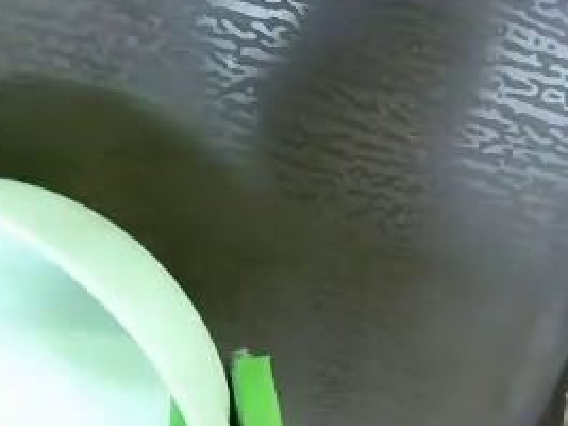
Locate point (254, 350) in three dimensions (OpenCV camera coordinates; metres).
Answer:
(-0.007, 0.033, 0.183)

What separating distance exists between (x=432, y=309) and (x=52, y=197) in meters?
0.09

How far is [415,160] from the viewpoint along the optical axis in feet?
0.53

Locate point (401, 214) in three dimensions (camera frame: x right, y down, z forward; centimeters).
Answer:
(2.5, 0.0, 16.7)

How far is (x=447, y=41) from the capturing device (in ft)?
0.50

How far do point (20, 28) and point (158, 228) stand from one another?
5.4 cm

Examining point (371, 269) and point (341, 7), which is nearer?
point (341, 7)

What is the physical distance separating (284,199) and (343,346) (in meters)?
0.04

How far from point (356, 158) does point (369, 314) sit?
1.49 inches

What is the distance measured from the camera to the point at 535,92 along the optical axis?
15.4 cm

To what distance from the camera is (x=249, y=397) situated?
0.437ft

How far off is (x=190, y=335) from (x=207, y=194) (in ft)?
0.15

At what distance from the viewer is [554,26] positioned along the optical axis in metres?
0.15

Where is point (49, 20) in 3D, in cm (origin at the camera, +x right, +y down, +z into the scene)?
(-4.9, -4.1, 15.5)

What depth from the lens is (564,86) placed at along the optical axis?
15.3 centimetres

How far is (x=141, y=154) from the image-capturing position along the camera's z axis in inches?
6.52

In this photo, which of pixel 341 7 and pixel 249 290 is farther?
pixel 249 290

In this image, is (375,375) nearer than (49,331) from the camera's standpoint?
No

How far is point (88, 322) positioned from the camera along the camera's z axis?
0.16 meters

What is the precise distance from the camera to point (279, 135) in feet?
0.53

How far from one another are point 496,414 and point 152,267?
0.341 ft
